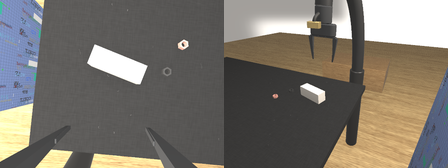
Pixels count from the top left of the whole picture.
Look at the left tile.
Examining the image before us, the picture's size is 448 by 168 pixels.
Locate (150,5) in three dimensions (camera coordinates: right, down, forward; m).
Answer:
(0.096, -0.190, 0.287)

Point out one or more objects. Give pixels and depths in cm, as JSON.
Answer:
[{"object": "block", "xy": [117, 65], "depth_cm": 24.4}, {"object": "nut", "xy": [169, 71], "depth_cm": 28.0}]

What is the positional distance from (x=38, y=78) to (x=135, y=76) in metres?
0.23

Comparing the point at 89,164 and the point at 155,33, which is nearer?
the point at 155,33

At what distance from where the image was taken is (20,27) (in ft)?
2.08

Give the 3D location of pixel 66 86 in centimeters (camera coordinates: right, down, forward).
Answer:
(-10.8, 0.8, 29.1)

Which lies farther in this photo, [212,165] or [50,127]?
[212,165]

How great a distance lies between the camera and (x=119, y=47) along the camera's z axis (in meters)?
0.29

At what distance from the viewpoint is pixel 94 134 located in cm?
29.1

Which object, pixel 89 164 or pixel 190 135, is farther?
pixel 89 164

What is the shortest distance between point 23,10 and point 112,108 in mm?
728

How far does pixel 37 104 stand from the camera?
0.961 ft

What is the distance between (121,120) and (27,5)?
790 millimetres

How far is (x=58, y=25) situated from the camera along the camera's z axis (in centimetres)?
29.1

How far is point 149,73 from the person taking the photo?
28.7 cm

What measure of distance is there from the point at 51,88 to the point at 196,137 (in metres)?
0.37

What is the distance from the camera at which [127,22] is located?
0.945 ft

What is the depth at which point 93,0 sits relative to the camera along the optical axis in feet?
0.95
